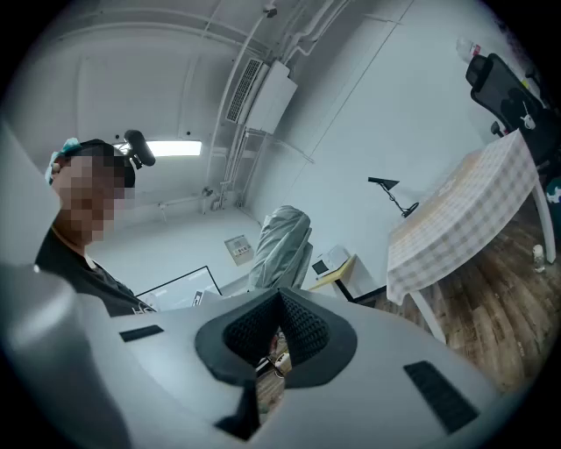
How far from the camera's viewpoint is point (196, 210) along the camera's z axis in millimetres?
2479

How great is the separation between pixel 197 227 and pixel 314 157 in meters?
2.355

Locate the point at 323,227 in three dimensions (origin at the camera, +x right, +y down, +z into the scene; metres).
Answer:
(0.647, 0.068, 1.917)

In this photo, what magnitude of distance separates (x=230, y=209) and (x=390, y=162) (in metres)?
2.975

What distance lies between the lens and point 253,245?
2605 millimetres

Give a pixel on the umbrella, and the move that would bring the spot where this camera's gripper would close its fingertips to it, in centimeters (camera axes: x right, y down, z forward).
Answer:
[280,242], offset (0.8, -2.7, 6.8)

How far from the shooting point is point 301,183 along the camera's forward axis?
1998 mm

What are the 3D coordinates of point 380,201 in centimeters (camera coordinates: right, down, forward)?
(116.1, -25.2, 131.0)

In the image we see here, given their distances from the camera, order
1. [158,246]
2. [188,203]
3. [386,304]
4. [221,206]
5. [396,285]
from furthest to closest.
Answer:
1. [221,206]
2. [188,203]
3. [158,246]
4. [386,304]
5. [396,285]

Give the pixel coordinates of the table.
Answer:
[464, 210]

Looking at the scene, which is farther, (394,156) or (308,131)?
(308,131)

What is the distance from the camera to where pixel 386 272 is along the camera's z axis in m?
1.403

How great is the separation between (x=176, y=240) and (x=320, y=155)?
8.714ft

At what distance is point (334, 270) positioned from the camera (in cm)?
151.0

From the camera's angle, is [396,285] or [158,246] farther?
[158,246]

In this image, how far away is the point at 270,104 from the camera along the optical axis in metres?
1.457

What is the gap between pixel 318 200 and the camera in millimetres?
1876

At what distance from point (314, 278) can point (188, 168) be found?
2774 millimetres

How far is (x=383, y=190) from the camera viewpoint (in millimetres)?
1263
